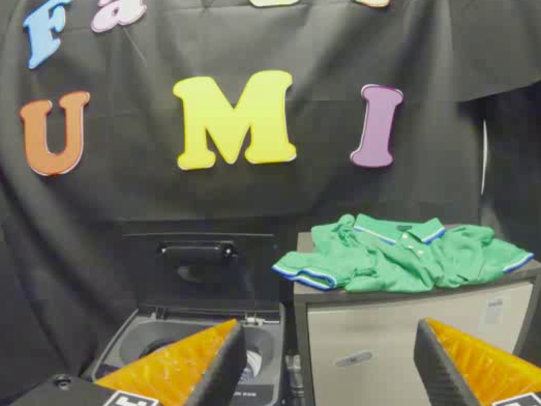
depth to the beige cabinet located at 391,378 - 48.2 cm
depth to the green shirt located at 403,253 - 50.2 cm
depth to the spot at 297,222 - 106.0 cm
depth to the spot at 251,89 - 95.6 cm
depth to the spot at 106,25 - 91.4 cm
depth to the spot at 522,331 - 45.8 cm
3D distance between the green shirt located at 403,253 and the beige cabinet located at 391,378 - 26.7 cm
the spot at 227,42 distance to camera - 92.9 cm
